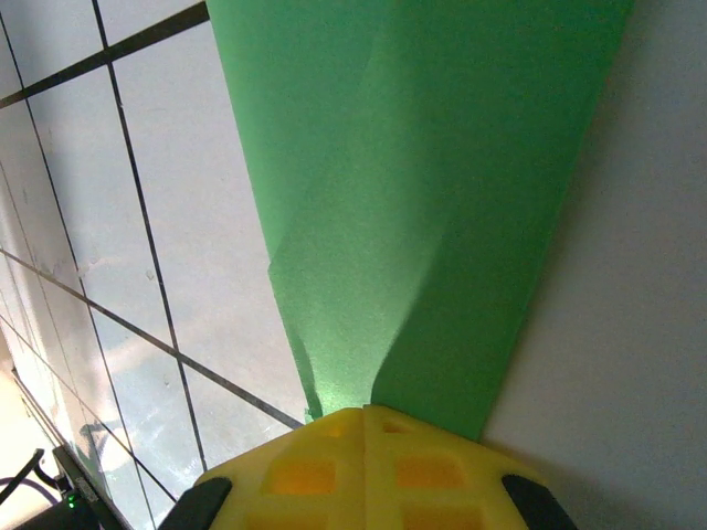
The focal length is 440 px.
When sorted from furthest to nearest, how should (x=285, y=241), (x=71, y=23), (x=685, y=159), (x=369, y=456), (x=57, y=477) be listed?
(x=57, y=477), (x=71, y=23), (x=285, y=241), (x=369, y=456), (x=685, y=159)

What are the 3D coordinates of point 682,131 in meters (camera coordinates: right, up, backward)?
(0.034, 0.014, -0.045)

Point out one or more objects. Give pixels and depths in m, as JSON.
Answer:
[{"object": "green paper", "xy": [420, 199], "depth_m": 0.068}, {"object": "white gridded table", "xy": [90, 221], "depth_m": 0.184}]

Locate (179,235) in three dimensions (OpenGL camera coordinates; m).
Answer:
(-0.052, 0.010, -0.130)

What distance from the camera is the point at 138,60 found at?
116 millimetres

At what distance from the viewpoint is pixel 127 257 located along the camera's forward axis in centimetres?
16.5

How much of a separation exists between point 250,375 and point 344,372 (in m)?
0.043

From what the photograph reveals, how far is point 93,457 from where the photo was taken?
1.158ft

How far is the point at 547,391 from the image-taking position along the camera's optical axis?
64 mm

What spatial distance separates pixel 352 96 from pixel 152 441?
0.695 ft

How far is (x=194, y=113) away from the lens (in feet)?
0.345

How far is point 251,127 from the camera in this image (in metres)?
0.092

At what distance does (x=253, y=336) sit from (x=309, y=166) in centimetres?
5.5

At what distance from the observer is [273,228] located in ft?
0.317

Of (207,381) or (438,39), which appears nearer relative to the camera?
(438,39)

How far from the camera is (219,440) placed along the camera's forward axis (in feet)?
0.514
